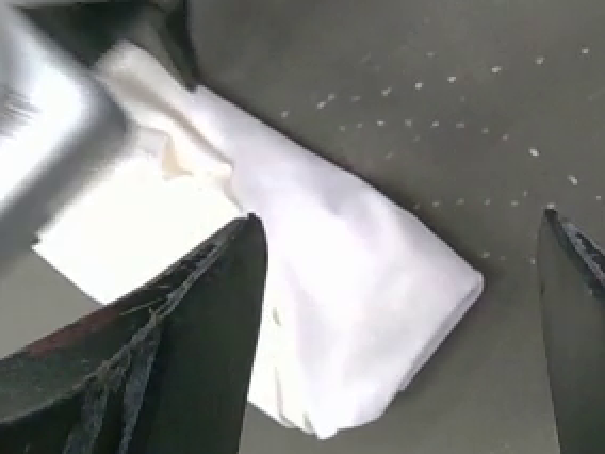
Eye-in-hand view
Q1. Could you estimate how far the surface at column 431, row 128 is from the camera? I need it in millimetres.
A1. 284

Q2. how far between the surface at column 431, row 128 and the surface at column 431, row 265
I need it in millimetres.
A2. 47

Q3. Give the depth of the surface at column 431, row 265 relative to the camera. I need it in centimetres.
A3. 27.9

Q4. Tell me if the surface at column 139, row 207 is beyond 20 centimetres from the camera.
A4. yes

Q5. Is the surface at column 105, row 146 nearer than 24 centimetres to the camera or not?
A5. yes

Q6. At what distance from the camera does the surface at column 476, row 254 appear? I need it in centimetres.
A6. 28.2

